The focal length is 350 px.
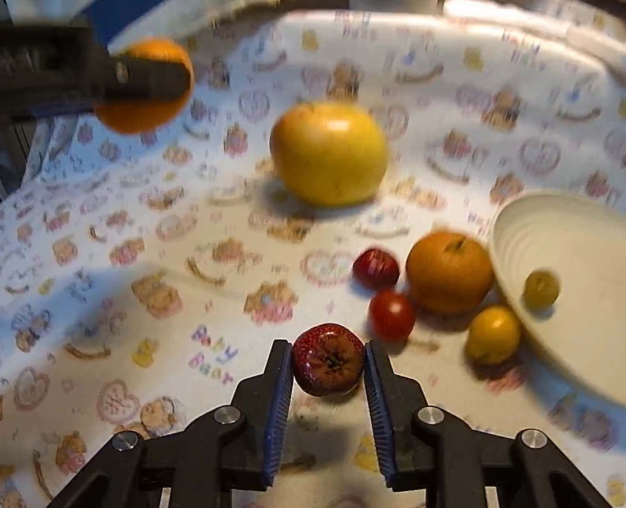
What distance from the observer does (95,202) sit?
0.308 meters

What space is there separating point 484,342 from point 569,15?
1.111 feet

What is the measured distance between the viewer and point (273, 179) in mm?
308

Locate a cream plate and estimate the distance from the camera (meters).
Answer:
(608, 320), 0.158 meters

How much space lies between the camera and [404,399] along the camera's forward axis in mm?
85

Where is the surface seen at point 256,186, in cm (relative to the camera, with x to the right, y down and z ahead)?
(-5.1, -6.0, 30.0)

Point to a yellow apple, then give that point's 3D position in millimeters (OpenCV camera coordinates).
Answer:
[330, 154], at (11, -68, 226)

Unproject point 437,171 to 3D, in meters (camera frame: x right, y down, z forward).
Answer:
(0.106, -0.071, 0.276)

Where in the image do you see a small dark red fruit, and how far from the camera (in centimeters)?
(328, 360), 11.0 centimeters

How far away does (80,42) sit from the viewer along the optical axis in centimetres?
5.5

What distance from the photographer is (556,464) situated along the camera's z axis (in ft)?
0.167

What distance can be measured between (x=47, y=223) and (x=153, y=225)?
0.159 m

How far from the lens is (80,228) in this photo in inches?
10.80

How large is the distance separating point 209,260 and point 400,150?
0.596ft

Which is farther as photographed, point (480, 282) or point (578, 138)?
point (578, 138)

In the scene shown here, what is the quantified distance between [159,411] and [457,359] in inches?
6.08

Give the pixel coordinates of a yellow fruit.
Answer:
(494, 334)

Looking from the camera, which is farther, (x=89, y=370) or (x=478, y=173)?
(x=478, y=173)

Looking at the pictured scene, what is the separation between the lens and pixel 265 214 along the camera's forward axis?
267 millimetres

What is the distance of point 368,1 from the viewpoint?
8.82 inches
